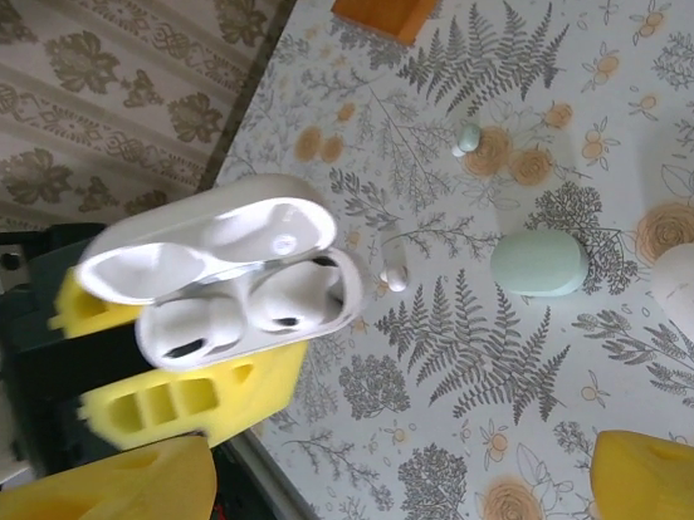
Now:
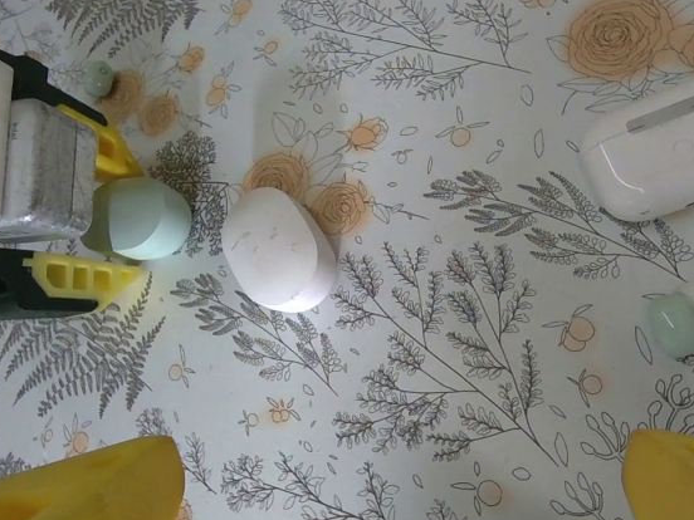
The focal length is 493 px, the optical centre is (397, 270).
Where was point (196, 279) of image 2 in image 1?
[599, 314]
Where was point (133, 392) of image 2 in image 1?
[547, 406]
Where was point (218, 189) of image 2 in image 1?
[609, 235]
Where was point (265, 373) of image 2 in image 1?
[690, 402]
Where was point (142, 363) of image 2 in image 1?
[552, 383]
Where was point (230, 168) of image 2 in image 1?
[620, 217]
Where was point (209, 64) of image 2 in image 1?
[579, 120]
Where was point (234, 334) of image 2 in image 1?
[649, 365]
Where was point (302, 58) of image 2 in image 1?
[688, 112]
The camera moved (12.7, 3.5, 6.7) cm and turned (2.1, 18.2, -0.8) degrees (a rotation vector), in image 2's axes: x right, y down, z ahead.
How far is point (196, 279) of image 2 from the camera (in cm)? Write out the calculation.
In image 1: (599, 314)
Lens distortion: small
Without the rotation = (599, 314) rotated by (-2.1, -18.2, 0.8) degrees = (432, 330)
Disparity in x = 432 − 196 = 236 px
Pixels from centre = 432 − 397 = 35 px
Depth = (focal length × move right − pixels from centre × move ahead) ÷ disparity = (493 × 12.7 − 35 × 6.7) ÷ 236 = (6261.1 − 234.5) ÷ 236 = 6026.6 ÷ 236 = 25.5 cm
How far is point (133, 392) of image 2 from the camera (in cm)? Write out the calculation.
In image 1: (547, 406)
Lens distortion: small
Without the rotation = (547, 406) rotated by (-2.1, -18.2, 0.8) degrees = (385, 420)
Disparity in x = 385 − 133 = 252 px
Pixels from centre = 385 − 397 = -12 px
Depth = (focal length × move right − pixels from centre × move ahead) ÷ disparity = (493 × 12.7 − (-12) × 6.7) ÷ 252 = (6261.1 − (-80.4)) ÷ 252 = 6341.5 ÷ 252 = 25.2 cm
